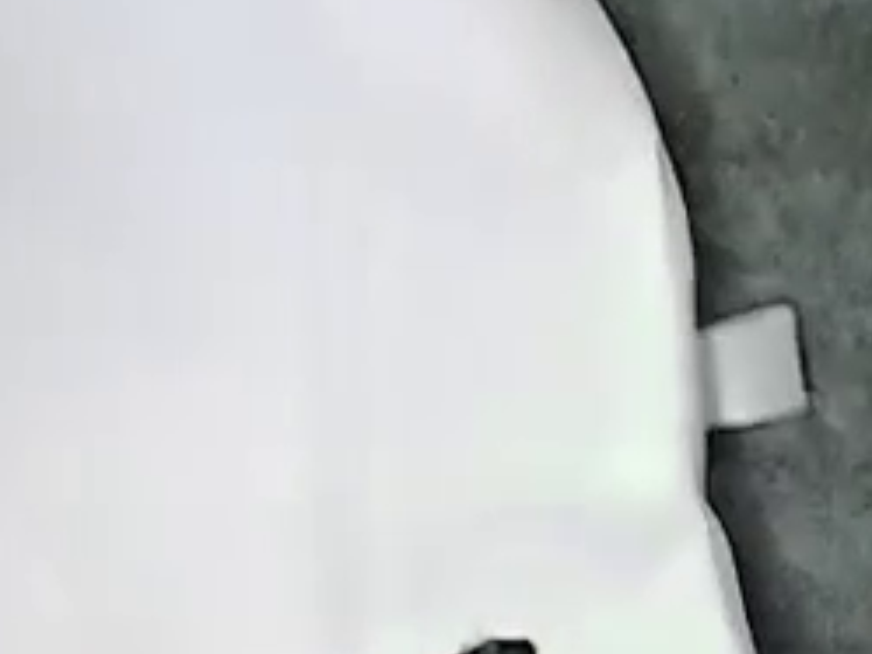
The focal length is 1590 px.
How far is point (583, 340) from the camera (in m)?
0.21
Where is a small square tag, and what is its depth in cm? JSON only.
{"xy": [754, 358], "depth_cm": 20.9}
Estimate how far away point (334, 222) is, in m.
0.20
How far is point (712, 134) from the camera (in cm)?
19.9
